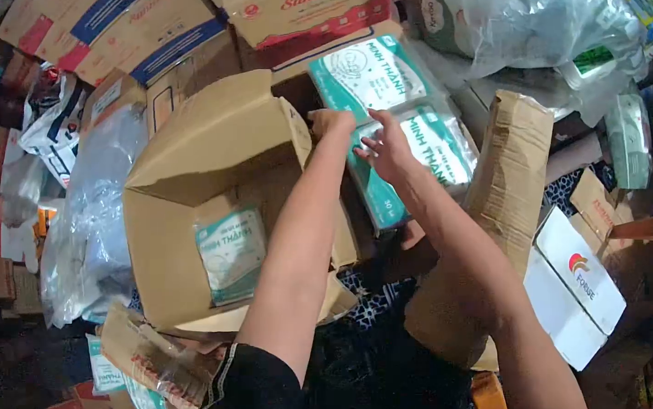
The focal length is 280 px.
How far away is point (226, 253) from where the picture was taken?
2.200 feet

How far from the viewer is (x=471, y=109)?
57.6 centimetres

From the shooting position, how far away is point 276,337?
209 mm

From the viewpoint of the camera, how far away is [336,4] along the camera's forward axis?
49.1cm

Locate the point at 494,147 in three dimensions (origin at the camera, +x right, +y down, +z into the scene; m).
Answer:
(0.239, -0.084, 0.346)

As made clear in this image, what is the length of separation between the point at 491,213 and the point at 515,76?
0.489 meters

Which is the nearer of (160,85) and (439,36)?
(439,36)

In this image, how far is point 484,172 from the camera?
361 mm

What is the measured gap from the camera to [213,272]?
673 millimetres

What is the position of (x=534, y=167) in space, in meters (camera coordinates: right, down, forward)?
(0.285, -0.054, 0.309)

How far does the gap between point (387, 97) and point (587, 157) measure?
816 millimetres

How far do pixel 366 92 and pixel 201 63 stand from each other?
56.8 centimetres

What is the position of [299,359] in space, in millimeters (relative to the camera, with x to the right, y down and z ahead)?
(-24, 129, 211)

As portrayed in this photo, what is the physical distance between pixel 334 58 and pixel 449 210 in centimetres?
42.8

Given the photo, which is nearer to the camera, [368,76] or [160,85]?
[368,76]

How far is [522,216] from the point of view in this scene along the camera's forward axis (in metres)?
0.312

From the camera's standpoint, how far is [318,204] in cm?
32.8

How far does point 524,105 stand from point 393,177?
0.774 feet

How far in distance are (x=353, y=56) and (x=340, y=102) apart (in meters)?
0.123

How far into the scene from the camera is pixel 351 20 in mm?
557
